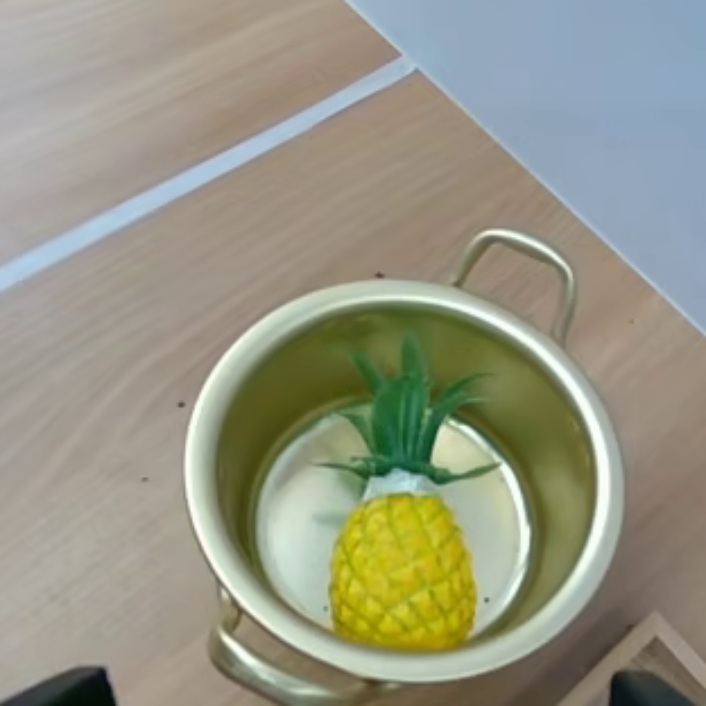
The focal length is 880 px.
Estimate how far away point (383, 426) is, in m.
0.354
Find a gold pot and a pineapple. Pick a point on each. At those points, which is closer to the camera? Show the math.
Gold pot: at (539, 519), depth ≈ 39.1 cm
Pineapple: at (403, 587), depth ≈ 32.0 cm
Comparison: 32.0 < 39.1
Closer: pineapple
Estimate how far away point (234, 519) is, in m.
0.338
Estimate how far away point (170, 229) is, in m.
0.440
